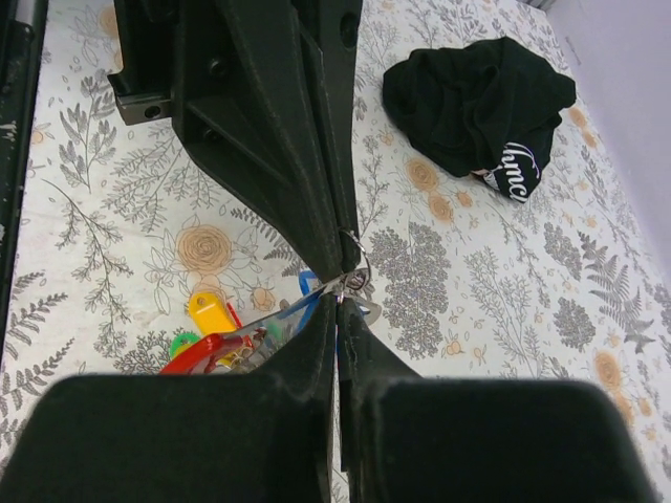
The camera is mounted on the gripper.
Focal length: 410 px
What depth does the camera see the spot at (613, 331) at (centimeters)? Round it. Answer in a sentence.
In this image, the depth of the spot at (613, 331) is roughly 46 centimeters.
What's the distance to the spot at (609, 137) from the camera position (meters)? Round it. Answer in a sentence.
Relative to the camera, the spot at (609, 137) sits at a depth of 0.63 meters.
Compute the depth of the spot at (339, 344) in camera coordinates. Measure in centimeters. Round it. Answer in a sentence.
The estimated depth of the spot at (339, 344) from the camera is 10 centimeters.
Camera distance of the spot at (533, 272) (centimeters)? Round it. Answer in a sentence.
The camera is separated from the spot at (533, 272) by 44 centimeters.
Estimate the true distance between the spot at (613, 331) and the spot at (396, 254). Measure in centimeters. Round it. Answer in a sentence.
Between the spot at (613, 331) and the spot at (396, 254), the distance is 29 centimeters.
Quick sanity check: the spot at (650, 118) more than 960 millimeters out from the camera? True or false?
False
